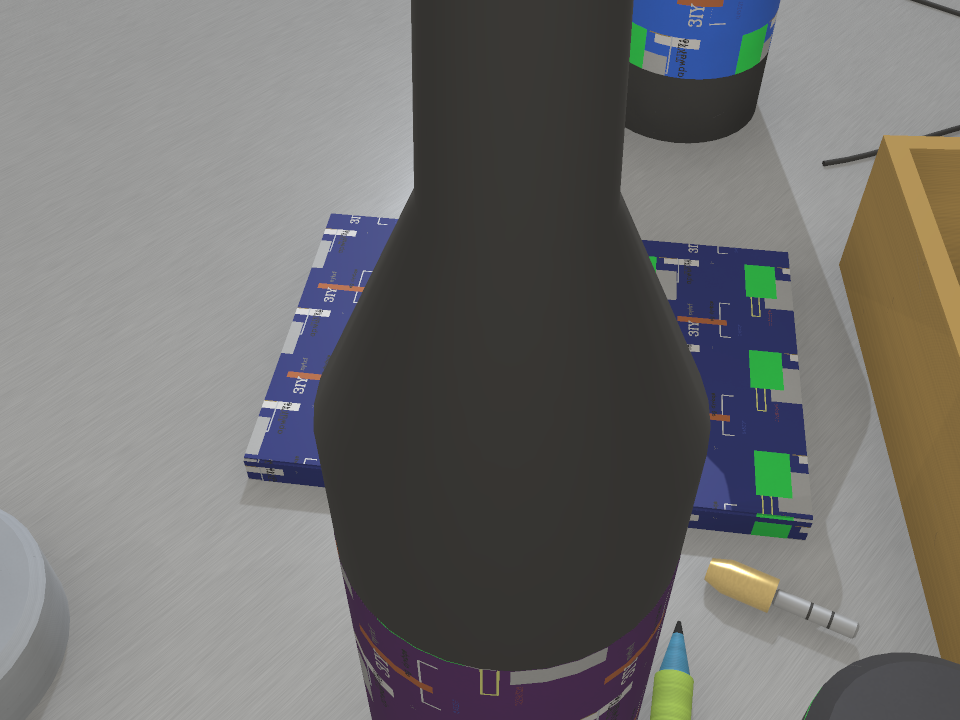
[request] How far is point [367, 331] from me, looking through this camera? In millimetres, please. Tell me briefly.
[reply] Roughly 173 millimeters.
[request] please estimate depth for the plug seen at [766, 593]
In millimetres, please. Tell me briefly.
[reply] Approximately 365 millimeters.
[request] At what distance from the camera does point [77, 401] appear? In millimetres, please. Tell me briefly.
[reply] Approximately 442 millimeters.
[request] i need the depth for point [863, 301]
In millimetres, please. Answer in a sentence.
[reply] I'd estimate 458 millimeters.
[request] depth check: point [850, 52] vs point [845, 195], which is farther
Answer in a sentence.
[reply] The farther one is point [850, 52].
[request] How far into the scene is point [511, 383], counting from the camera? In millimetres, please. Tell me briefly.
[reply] 159 millimeters, roughly.
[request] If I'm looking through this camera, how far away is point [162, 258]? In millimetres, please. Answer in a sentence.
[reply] Point [162, 258] sits about 502 millimeters away.
